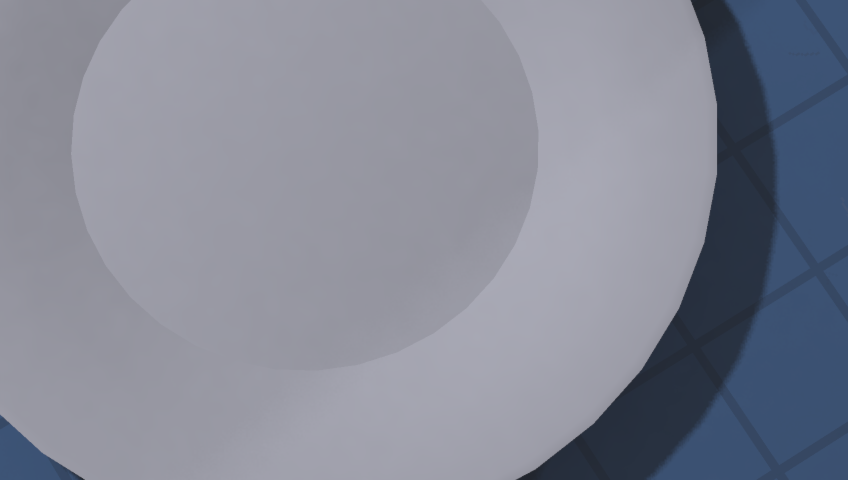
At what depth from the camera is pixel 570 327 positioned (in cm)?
74.3

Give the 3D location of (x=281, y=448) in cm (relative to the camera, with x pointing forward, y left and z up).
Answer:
(73.4, 4.0, -5.8)

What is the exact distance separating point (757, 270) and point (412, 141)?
10.7 centimetres

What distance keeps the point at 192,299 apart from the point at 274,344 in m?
0.027

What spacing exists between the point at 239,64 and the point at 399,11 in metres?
0.050

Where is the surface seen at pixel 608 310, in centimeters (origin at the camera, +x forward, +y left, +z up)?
(74.3, -5.2, -2.0)

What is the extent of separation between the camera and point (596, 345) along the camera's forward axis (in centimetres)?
73.9

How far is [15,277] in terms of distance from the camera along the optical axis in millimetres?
745

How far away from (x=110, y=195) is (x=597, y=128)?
0.143 meters

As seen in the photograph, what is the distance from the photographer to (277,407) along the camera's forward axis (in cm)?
74.1

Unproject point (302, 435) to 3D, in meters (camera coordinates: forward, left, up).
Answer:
(0.736, 0.034, -0.055)

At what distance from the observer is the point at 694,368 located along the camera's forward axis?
2.476 feet

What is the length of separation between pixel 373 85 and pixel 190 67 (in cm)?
5.4

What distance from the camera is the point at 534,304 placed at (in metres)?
0.749

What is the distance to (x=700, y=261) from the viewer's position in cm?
76.3

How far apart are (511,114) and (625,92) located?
1.34 inches

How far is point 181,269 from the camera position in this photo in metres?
0.755

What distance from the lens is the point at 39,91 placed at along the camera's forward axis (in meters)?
0.765
